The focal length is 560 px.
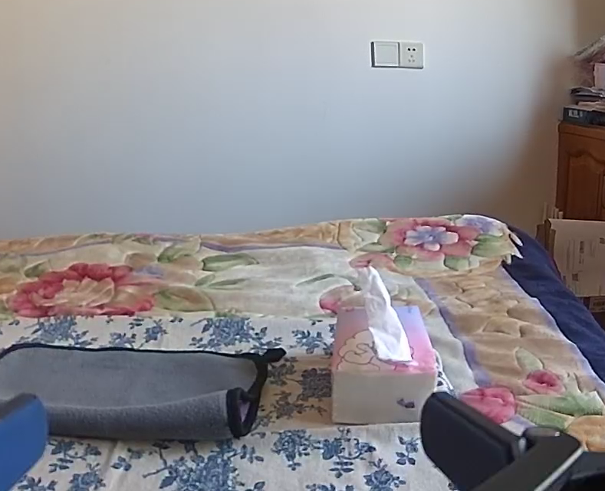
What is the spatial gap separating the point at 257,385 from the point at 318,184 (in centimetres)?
133.8

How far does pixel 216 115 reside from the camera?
174.3 centimetres

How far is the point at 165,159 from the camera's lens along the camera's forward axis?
1.773m

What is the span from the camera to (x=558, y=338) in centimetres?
66.6

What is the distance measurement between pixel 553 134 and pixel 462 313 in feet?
4.228

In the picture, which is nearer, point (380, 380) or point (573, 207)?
point (380, 380)

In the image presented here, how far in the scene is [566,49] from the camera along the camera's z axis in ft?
5.572

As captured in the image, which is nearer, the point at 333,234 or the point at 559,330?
the point at 559,330

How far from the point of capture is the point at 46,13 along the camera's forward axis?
5.323ft

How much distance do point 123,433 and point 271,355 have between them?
0.204m

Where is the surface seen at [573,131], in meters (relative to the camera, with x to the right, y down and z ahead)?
(0.883, -0.370, 1.671)

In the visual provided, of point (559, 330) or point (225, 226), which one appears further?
point (225, 226)

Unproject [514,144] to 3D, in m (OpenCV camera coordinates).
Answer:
(0.712, -0.336, 1.783)

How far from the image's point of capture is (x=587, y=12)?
166.5 cm

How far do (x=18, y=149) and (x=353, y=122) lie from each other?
1.118 meters

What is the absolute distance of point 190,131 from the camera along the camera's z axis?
1.752 m

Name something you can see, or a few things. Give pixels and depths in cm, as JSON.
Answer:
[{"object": "grey towel", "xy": [122, 390], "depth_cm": 50.0}]

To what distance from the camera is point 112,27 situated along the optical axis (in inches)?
65.06
